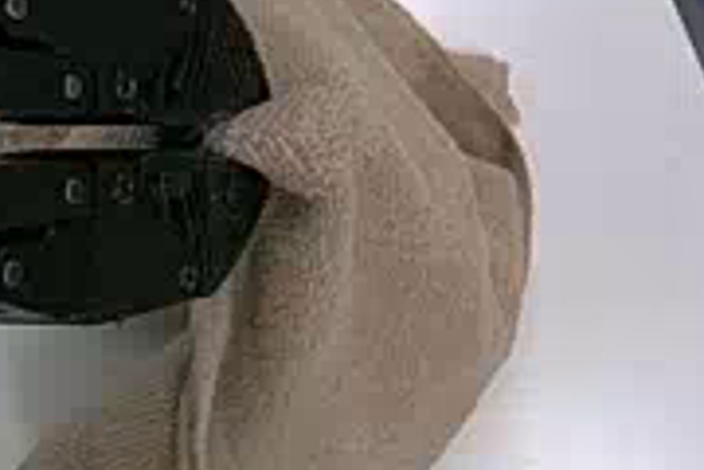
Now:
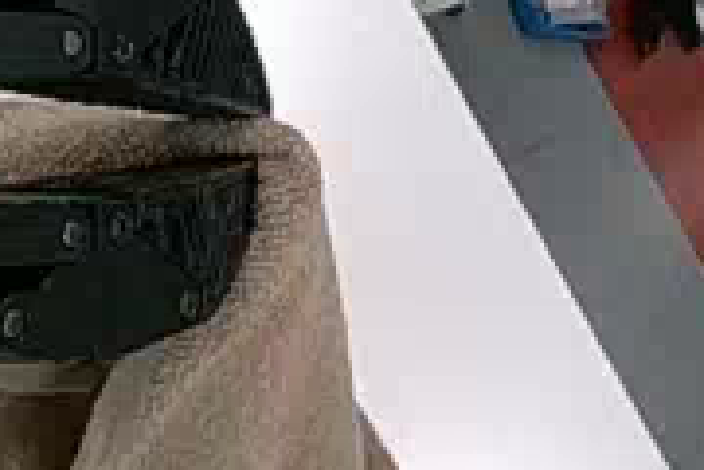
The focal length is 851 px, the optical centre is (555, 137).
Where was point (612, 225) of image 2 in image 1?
out of view
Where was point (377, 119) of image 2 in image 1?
[595, 8]
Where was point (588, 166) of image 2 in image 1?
out of view
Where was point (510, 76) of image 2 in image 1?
hidden
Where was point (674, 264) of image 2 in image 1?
out of view
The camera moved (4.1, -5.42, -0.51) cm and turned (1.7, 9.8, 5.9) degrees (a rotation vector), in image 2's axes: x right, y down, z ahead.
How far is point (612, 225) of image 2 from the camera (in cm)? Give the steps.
Match in image 1: out of view, so can't triangulate
Depth by eye ≈ 219.2 cm
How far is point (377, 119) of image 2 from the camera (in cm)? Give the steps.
Match in image 1: (595, 8)
Lens distortion: small
Corrected for the turn = (595, 8) rotated by (-1.7, -9.8, -5.9) degrees = (437, 37)
Parallax in y = 37 - 119 = -82 px
Pixels from centre = 37 - 137 = -100 px
Depth = (focal length × move down - pixels from centre × move ahead) / parallax = (851 × (-5.42) - (-100) × (-0.51)) / (-82) = (-4612.42 - 51) / (-82) = -4663.42 / (-82) = 56.9 cm
